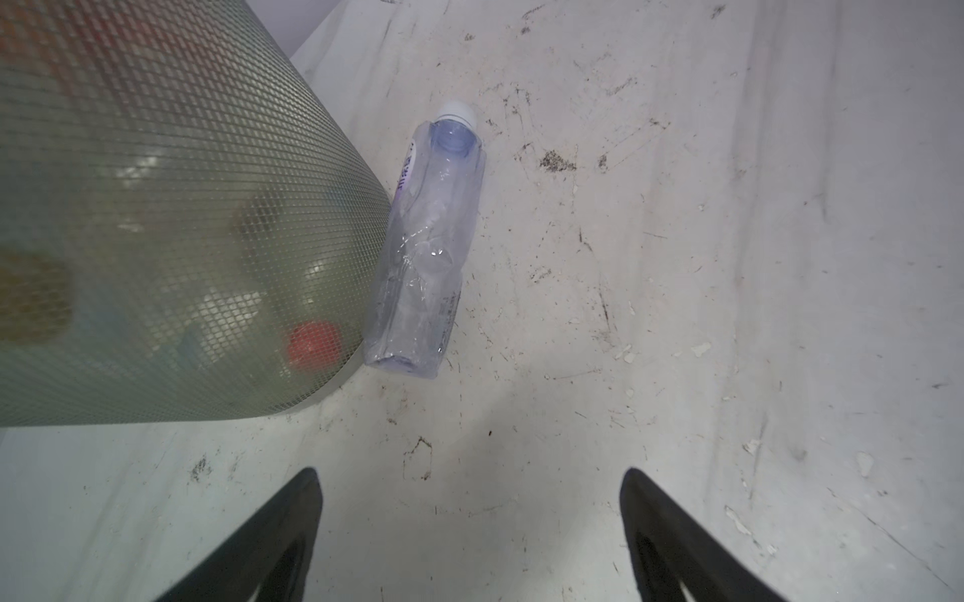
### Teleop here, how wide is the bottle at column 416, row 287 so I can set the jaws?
54 mm

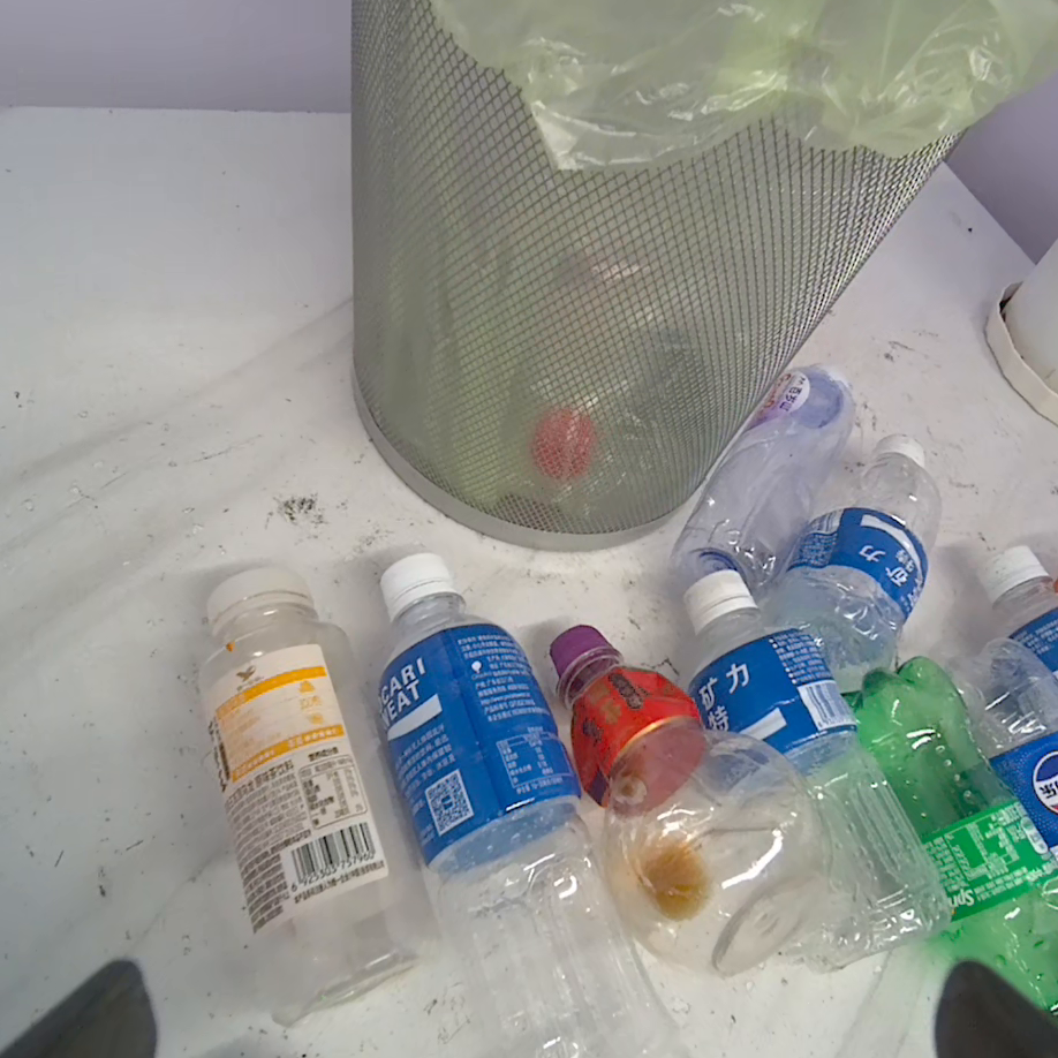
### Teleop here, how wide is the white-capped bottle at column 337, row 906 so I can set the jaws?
54 mm

